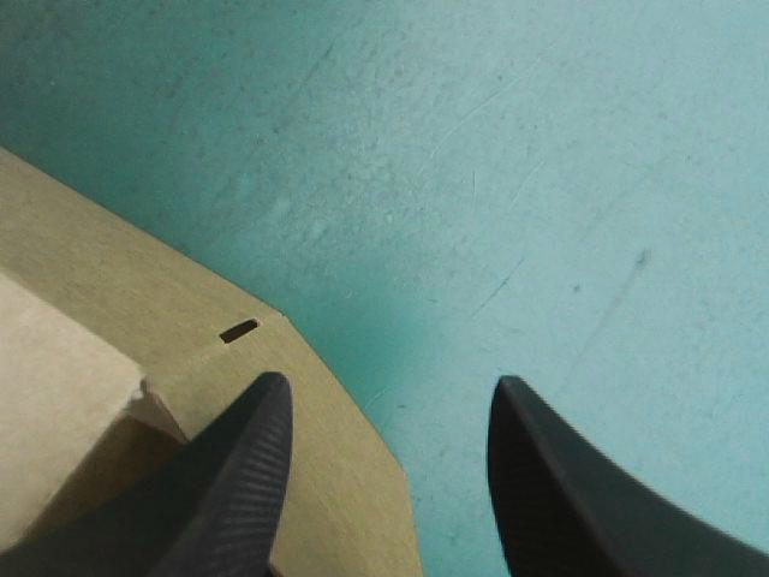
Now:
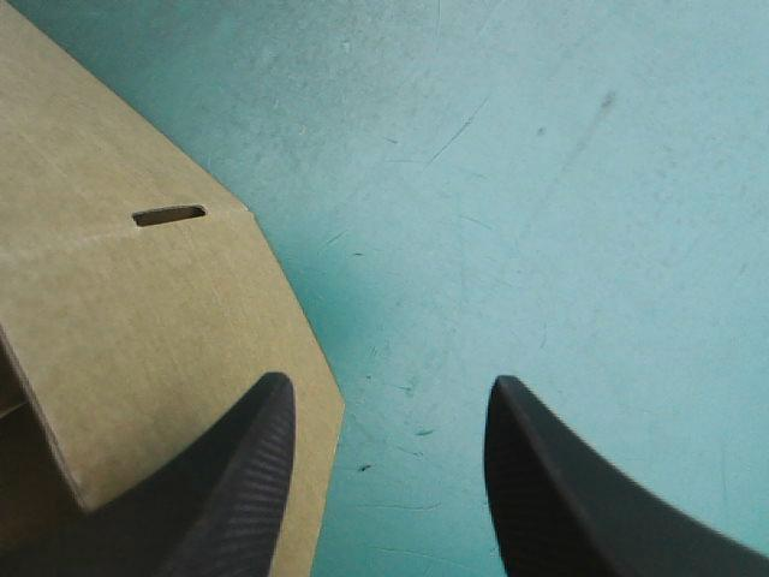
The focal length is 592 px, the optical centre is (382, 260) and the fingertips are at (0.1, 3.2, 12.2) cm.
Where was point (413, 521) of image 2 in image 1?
out of view
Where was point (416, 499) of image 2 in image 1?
out of view
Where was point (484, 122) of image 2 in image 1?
[521, 281]
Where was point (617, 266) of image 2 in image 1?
[658, 417]
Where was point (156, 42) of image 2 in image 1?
[220, 222]
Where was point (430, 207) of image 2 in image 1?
[470, 361]
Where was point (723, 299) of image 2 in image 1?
out of view
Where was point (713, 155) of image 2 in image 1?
[752, 308]
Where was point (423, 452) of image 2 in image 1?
out of view
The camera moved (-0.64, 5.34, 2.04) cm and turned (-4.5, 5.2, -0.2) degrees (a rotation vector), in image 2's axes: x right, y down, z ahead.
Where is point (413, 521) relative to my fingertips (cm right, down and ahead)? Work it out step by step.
Same point in image 1: out of view, so can't triangulate
Estimated depth ≈ 28.8 cm
Right of the camera = (x - centre x) × depth / focal length = (413 - 382) × 28.8 / 592 = 1.5 cm
Down from the camera = (y - centre y) × depth / focal length = (521 - 260) × 28.8 / 592 = 12.7 cm
Offset = (right, down, depth) - fingertips = (1.5, 12.7, 28.8) - (0.1, 3.2, 12.2) = (1.4, 9.5, 16.6) cm
Between the fingers? no
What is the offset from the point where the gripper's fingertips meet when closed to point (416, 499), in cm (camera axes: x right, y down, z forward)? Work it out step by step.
Same point in image 1: out of view, so can't triangulate
Estimated depth ≈ 28.8 cm
Right of the camera = (x - centre x) × depth / focal length = (416 - 382) × 28.8 / 592 = 1.7 cm
Down from the camera = (y - centre y) × depth / focal length = (499 - 260) × 28.8 / 592 = 11.6 cm
Offset = (right, down, depth) - fingertips = (1.7, 11.6, 28.8) - (0.1, 3.2, 12.2) = (1.6, 8.4, 16.6) cm
Between the fingers? no
